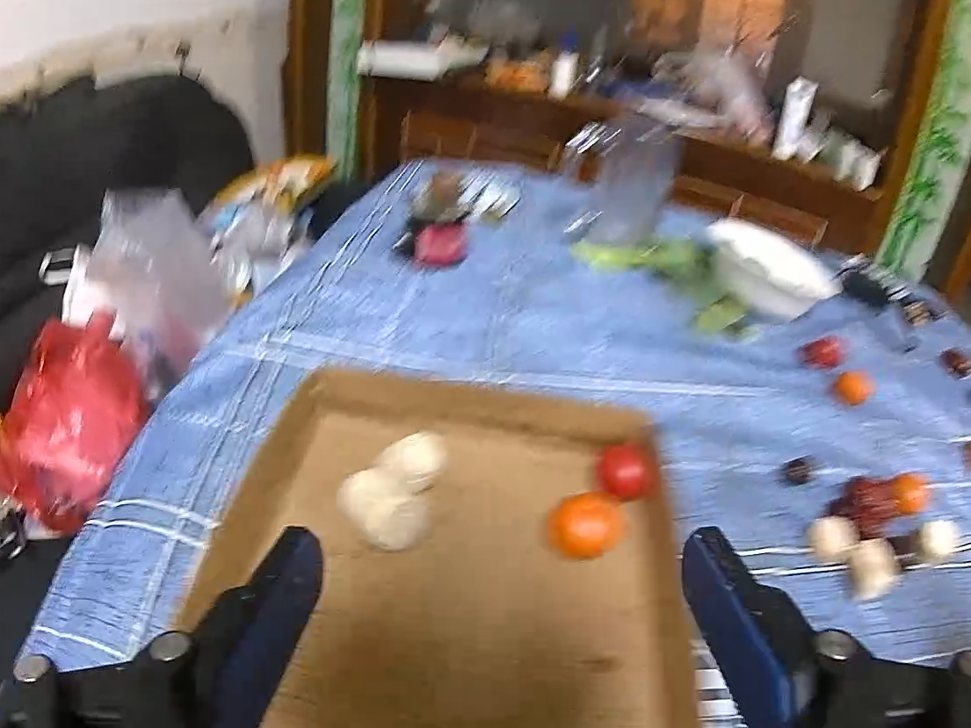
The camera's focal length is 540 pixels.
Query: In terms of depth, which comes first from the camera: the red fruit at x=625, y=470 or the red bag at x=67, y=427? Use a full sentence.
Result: In the comparison between the red fruit at x=625, y=470 and the red bag at x=67, y=427, the closer to the camera is the red fruit.
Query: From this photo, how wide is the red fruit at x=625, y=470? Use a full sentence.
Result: Measured across, the red fruit at x=625, y=470 comes to 3.3 cm.
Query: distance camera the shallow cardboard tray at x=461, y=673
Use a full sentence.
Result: The distance between the lens and the shallow cardboard tray at x=461, y=673 is 20.7 cm.
